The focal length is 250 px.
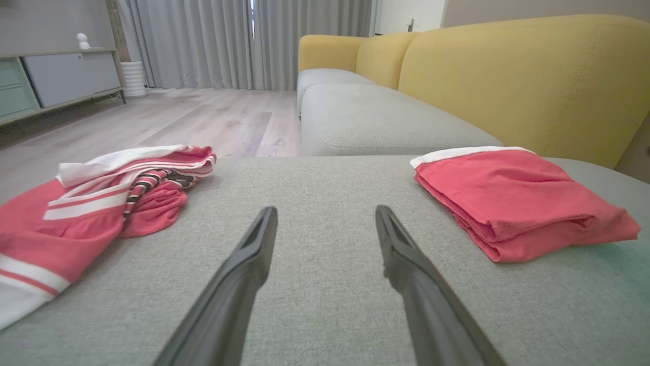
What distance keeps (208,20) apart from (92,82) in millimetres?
1692

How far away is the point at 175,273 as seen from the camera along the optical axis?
0.652 ft

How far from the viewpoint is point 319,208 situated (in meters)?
0.280

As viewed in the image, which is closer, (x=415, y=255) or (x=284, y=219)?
(x=415, y=255)

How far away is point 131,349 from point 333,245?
0.528 feet

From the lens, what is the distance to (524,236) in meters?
0.222

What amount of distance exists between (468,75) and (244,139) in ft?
4.243

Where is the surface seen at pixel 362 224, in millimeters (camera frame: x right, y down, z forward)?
(39, 32, 256)

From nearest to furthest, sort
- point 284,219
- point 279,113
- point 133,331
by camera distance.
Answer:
point 133,331, point 284,219, point 279,113

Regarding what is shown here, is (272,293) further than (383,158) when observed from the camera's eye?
No

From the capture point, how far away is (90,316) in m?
0.166

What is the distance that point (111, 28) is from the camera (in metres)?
2.397

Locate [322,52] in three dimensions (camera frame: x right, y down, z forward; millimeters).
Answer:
(-28, -1474, 2560)

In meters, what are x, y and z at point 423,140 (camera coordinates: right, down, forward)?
(0.260, -0.143, 0.656)

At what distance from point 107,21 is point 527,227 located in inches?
144.72

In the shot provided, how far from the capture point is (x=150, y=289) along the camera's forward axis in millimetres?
186

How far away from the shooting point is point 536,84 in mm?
650

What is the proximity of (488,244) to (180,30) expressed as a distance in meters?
3.996

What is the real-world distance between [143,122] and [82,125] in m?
0.422

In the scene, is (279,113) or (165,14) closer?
(279,113)

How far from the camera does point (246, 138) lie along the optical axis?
64.52 inches

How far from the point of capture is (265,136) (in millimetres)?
1674

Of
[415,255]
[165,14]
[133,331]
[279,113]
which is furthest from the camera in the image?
[165,14]
